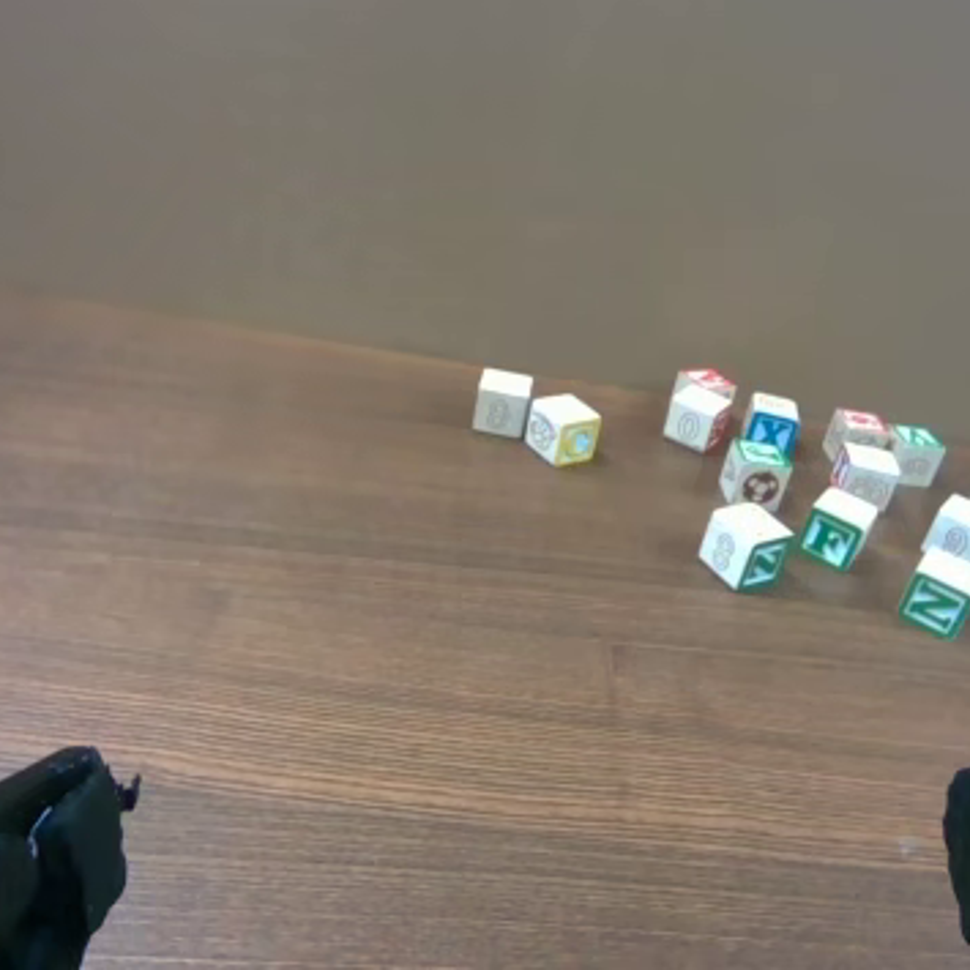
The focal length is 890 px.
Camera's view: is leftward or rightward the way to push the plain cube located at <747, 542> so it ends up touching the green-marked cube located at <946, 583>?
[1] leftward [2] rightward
[2] rightward
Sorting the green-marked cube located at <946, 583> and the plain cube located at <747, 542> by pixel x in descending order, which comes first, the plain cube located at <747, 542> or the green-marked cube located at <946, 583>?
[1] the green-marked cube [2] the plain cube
[1] the green-marked cube
